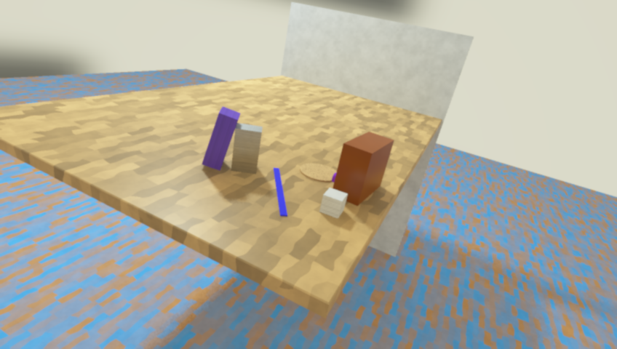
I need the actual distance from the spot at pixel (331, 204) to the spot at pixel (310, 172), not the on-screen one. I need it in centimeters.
19.5

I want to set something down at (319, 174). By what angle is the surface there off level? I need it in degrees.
0

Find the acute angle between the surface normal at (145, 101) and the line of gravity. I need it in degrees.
0

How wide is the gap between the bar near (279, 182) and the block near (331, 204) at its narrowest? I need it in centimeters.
7.0

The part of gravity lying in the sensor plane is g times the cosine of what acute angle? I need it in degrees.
24

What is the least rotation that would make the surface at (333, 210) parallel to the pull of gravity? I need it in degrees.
0

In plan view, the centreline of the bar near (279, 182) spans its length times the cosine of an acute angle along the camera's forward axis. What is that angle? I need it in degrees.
14

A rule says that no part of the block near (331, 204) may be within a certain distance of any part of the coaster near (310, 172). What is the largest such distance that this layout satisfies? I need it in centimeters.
11.0

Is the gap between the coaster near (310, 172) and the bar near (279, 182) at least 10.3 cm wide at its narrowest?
No

